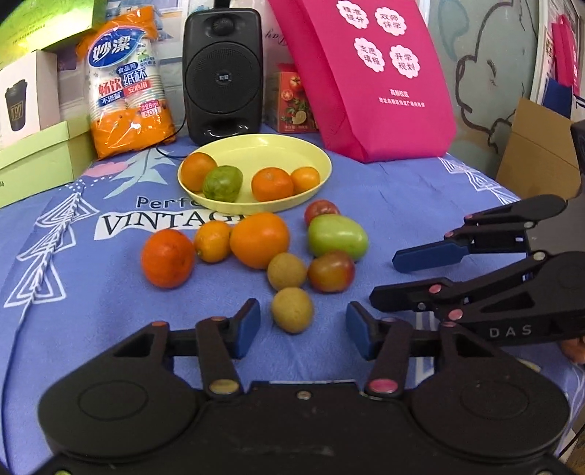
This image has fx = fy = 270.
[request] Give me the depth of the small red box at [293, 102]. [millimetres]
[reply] 423
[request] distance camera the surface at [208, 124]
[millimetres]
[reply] 386
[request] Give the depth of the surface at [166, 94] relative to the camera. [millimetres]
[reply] 427
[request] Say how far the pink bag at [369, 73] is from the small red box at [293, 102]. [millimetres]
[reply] 139
